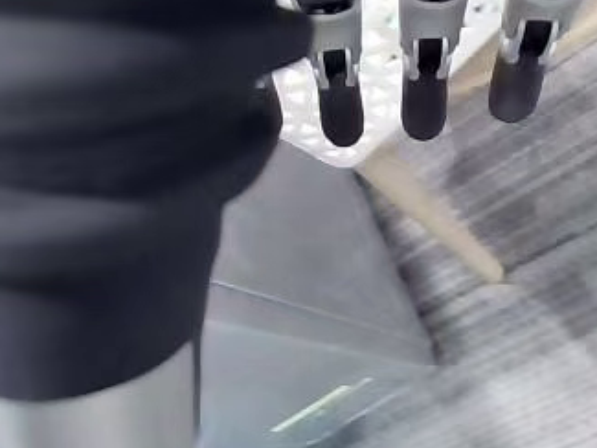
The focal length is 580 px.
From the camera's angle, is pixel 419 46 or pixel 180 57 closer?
pixel 180 57

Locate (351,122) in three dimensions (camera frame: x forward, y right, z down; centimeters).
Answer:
(19.4, 1.8, -3.4)

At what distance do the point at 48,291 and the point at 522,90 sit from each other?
15.2 cm

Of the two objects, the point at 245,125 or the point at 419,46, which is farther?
the point at 419,46

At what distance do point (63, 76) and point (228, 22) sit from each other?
18mm

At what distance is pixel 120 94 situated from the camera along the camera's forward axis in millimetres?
61

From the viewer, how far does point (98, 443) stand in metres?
0.094

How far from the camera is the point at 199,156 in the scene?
0.073 m

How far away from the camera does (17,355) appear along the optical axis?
83 millimetres

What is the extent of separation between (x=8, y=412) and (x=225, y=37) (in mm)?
65

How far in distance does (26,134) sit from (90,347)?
0.120 ft

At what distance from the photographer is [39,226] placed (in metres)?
0.069

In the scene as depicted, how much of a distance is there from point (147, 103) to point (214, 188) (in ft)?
0.069

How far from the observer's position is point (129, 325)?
0.088 meters

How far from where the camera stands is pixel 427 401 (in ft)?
3.586

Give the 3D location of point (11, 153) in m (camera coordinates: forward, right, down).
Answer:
(0.063, -0.030, -0.008)

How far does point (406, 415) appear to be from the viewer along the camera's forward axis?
3.638 feet

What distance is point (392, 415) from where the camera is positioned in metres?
1.125

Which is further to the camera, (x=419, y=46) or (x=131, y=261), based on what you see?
(x=419, y=46)

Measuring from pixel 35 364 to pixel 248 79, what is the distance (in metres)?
0.051

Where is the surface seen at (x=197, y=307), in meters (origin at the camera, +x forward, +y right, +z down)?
(0.100, -0.017, 0.014)
